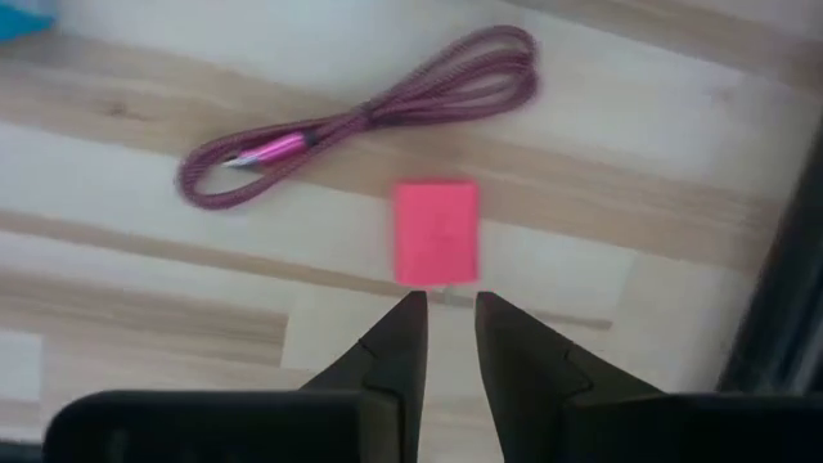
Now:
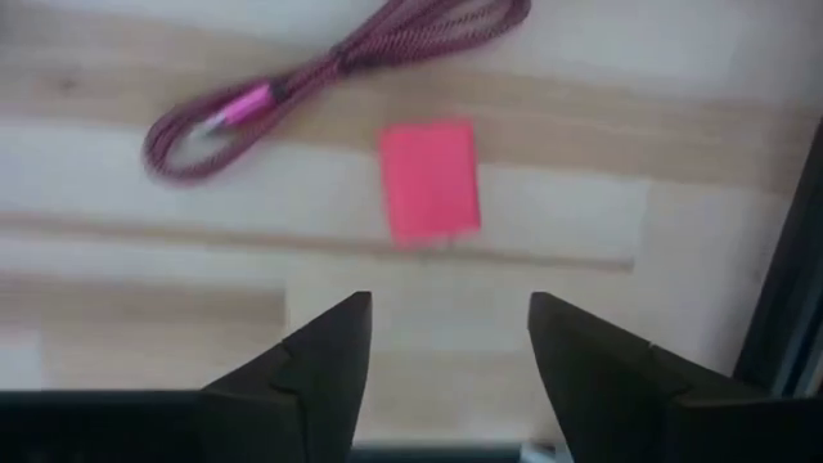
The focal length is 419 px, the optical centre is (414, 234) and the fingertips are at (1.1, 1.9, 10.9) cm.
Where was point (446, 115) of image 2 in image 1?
[453, 173]
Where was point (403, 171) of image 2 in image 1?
[412, 222]
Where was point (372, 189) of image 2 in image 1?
[380, 232]
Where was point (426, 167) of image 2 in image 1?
[433, 221]
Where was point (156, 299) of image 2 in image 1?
[164, 312]
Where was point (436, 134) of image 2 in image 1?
[445, 192]
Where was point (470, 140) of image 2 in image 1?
[475, 201]
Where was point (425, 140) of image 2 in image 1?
[434, 197]
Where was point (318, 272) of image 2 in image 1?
[322, 302]
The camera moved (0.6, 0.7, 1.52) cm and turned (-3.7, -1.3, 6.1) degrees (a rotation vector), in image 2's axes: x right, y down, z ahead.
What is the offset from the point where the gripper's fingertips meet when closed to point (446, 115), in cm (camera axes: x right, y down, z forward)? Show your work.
Match in image 1: (453, 173)
Lens distortion: small
Without the rotation = (453, 173) rotated by (3.7, 1.3, -6.1) degrees = (455, 141)
Shift in y = 141 - 115 = 26 px
Pixels from centre = 141 - 234 = -93 px
Depth = (focal length * move down - pixels from centre * move ahead) / shift = (419 * 0.7 - (-93) * 1.52) / 26 = (293.3 - (-141.36)) / 26 = 434.66 / 26 = 16.7 cm
Right of the camera = (x - centre x) * depth / focal length = (446 - 414) * 16.7 / 419 = 1.3 cm
Down from the camera = (y - centre y) * depth / focal length = (115 - 234) * 16.7 / 419 = -4.7 cm
Offset = (right, down, depth) - fingertips = (1.3, -4.7, 16.7) - (1.1, 1.9, 10.9) = (0.2, -6.6, 5.8) cm
Between the fingers? no
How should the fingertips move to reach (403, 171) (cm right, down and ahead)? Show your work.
Match in image 1: (412, 222)
Lens distortion: small
Without the rotation = (412, 222) rotated by (3.7, 1.3, -6.1) degrees = (419, 195)
Shift in y = 195 - 171 = 24 px
Pixels from centre = 195 - 234 = -39 px
Depth = (focal length * move down - pixels from centre * move ahead) / shift = (419 * 0.7 - (-39) * 1.52) / 24 = (293.3 - (-59.28)) / 24 = 352.58 / 24 = 14.7 cm
Right of the camera = (x - centre x) * depth / focal length = (403 - 414) * 14.7 / 419 = -0.4 cm
Down from the camera = (y - centre y) * depth / focal length = (171 - 234) * 14.7 / 419 = -2.2 cm
Offset = (right, down, depth) - fingertips = (-0.4, -2.2, 14.7) - (1.1, 1.9, 10.9) = (-1.5, -4.1, 3.8) cm
Between the fingers? no
